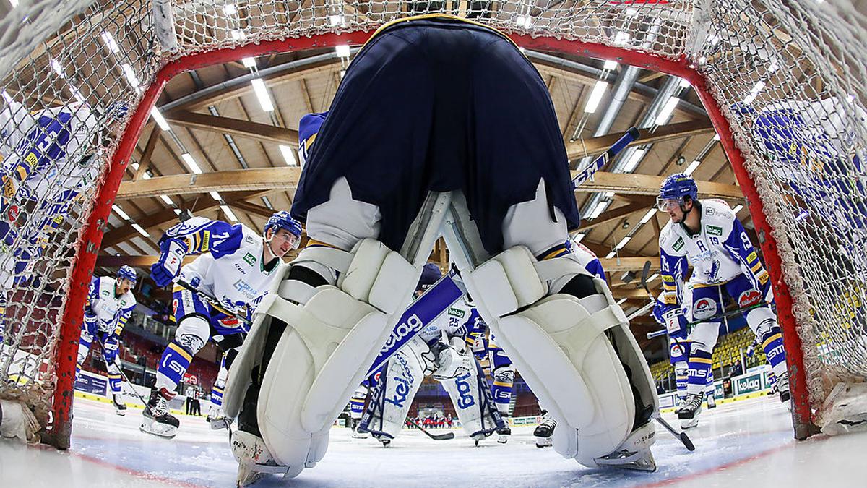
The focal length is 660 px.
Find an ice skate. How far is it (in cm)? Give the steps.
Position in the image: (160, 415)
Edges: (155, 388), (161, 437)
Size in pixels = √((161 - 155)² + (437 - 388)²) = 49 px
True size ≈ 27.0 cm
Depth = focal length × true size / size in pixels = 660 × 27.0 / 49 = 363.7 cm
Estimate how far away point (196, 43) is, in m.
2.562
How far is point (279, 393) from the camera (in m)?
1.750
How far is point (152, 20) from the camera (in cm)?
244.1
